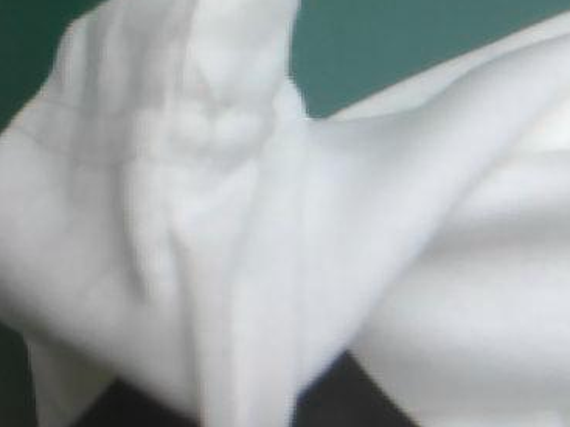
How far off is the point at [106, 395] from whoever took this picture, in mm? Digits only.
83
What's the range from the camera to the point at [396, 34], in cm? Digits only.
19.0
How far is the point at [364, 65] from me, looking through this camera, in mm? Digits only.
188
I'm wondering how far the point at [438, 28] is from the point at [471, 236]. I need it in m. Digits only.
0.057
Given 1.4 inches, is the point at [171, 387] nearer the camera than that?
No
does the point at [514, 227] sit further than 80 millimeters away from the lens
Yes
